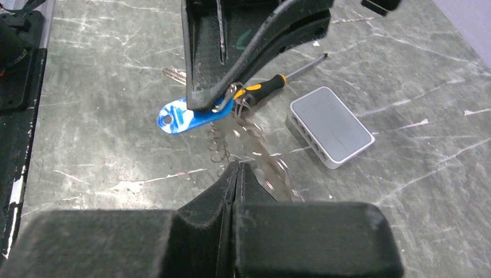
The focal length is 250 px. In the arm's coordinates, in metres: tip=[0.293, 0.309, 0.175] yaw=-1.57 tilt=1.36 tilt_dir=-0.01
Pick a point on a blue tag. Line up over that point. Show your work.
Blue tag: at (184, 120)
Going straight down, the gripper lands at: (239, 219)
Error right in the image: about -0.035 m
Error up in the image: about 0.029 m
Image right, in the arm's axes = (cos(yaw), sin(yaw)) = (cos(-1.57), sin(-1.57)) = (0.001, -1.000)
Image up, in the arm's axes = (-sin(yaw), cos(yaw)) = (1.000, 0.001)
Move = error right * image right + error up * image up = -0.035 * (0.001, -1.000) + 0.029 * (1.000, 0.001) = (0.029, 0.035) m
Target = tip + move = (0.293, 0.309) + (0.029, 0.035) = (0.322, 0.344) m
Distance to move = sqrt(0.029^2 + 0.035^2) = 0.045 m
Lined up already (within 0.02 m)? 0.045 >= 0.02, so no
